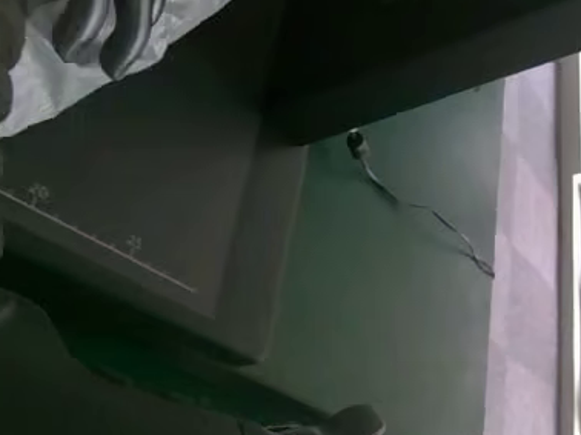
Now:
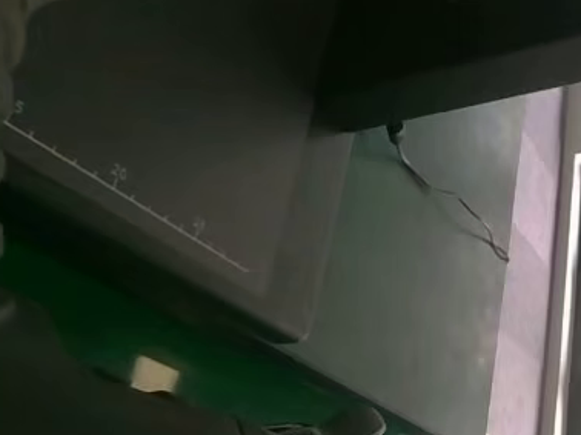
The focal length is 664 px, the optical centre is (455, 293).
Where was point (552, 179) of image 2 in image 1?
[551, 201]
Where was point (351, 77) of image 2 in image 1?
[296, 88]
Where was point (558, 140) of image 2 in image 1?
[555, 162]
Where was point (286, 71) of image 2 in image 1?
[228, 86]
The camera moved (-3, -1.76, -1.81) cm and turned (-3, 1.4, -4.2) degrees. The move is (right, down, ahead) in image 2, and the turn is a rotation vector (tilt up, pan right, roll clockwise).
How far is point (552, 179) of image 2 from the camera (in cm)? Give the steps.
Match in image 1: (551, 201)
Lens distortion: small
Corrected for the turn = (551, 201) rotated by (3, -1.4, 4.2) degrees = (543, 172)
Shift in x = 543 - 552 = -9 px, too small to triangulate
Depth: about 254.2 cm
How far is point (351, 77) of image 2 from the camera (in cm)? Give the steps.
Match in image 1: (296, 88)
Lens distortion: small
Corrected for the turn = (296, 88) rotated by (3, -1.4, 4.2) degrees = (293, 36)
Shift in x = 293 - 351 = -58 px
Pixels from centre = 293 - 455 = -162 px
Depth = (focal length * move right - pixels from centre * move ahead) / shift = (664 * (-3) - (-162) * (-1.81)) / (-58) = (-1992 - 293.22) / (-58) = -2285.22 / (-58) = 39.4 cm
